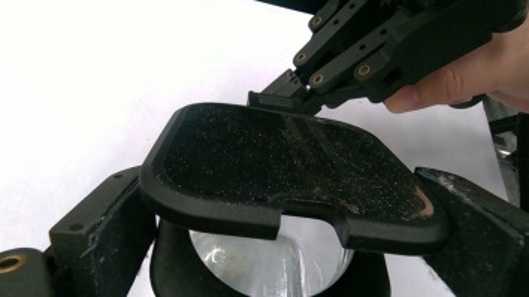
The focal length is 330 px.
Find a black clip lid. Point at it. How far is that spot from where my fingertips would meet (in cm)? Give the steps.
Where the fingertips would meet: at (276, 185), depth: about 11.2 cm
Black clip lid: at (244, 164), depth: about 8.0 cm
Ahead = object depth - fingertip depth = 8.0 - 11.2 = -3.2 cm
Right of the fingertips: about -1.1 cm
Down from the fingertips: about -0.6 cm
Distance = sqrt(ahead^2 + right^2 + down^2) = sqrt((-3.2)^2 + (-1.1)^2 + (-0.6)^2) = 3.4 cm
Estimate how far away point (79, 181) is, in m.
0.198
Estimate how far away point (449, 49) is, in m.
0.132
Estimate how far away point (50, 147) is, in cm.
20.9
